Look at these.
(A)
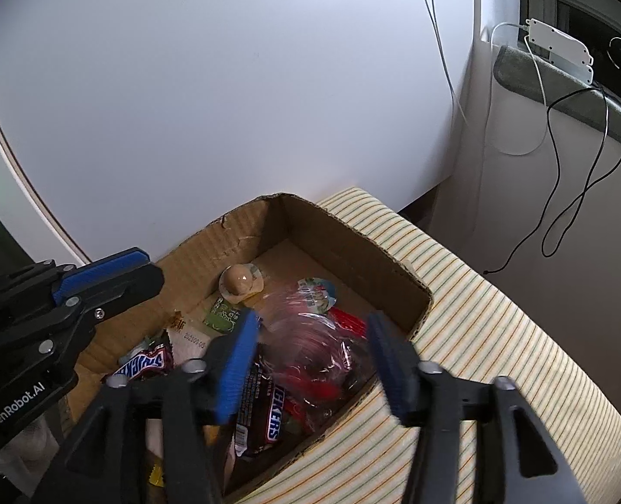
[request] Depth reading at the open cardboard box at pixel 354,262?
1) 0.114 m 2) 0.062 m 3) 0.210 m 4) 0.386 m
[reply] 3
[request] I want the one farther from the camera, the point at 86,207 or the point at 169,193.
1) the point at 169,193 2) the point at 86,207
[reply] 1
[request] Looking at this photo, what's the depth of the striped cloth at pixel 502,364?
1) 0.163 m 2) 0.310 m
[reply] 1
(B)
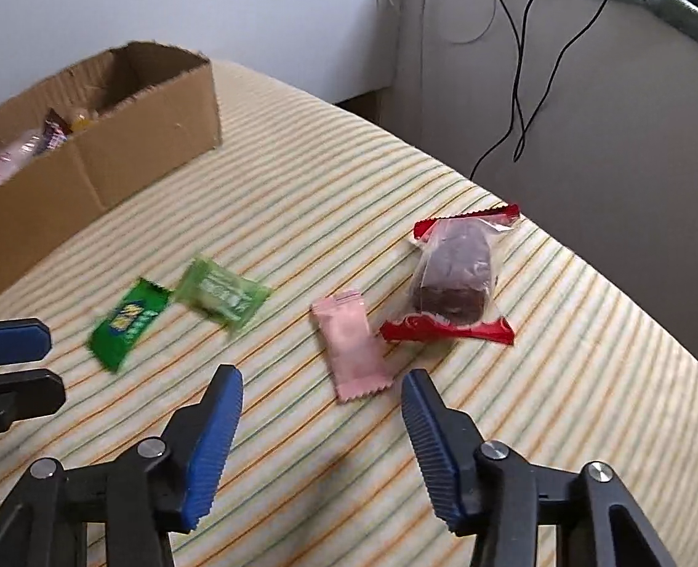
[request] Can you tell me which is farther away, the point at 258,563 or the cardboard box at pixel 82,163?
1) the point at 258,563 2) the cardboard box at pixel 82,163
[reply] 2
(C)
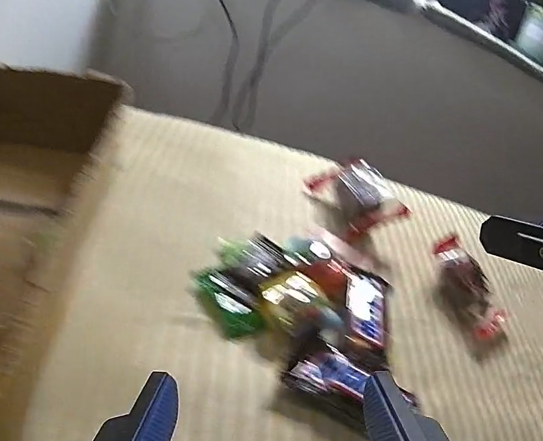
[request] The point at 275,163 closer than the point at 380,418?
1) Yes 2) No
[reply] 2
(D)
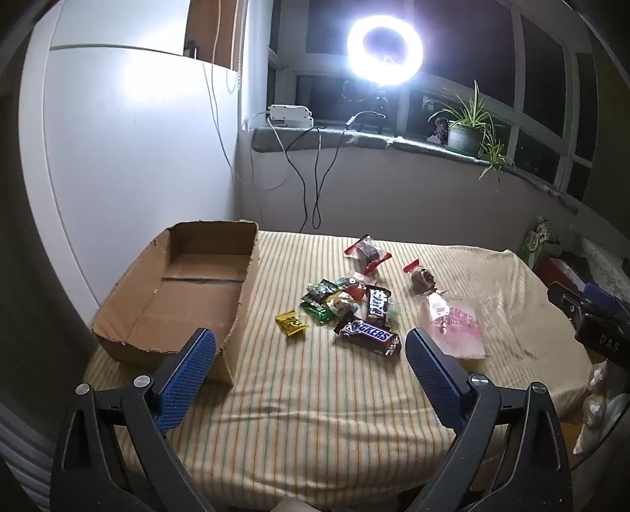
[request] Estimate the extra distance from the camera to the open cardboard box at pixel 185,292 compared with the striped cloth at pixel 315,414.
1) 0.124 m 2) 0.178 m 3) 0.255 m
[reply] 1
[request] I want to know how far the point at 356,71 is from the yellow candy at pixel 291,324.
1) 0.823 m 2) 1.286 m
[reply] 1
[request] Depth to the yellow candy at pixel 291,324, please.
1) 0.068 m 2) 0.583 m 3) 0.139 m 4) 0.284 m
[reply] 4
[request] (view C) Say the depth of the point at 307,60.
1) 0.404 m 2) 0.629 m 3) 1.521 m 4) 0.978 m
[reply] 2
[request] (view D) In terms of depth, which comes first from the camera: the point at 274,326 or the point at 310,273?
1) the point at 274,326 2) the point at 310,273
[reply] 1
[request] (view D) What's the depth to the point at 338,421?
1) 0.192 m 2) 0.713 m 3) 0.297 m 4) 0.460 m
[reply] 1
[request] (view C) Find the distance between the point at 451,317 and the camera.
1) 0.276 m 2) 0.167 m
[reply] 1
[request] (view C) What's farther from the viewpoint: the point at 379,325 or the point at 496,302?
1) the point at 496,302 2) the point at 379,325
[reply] 1
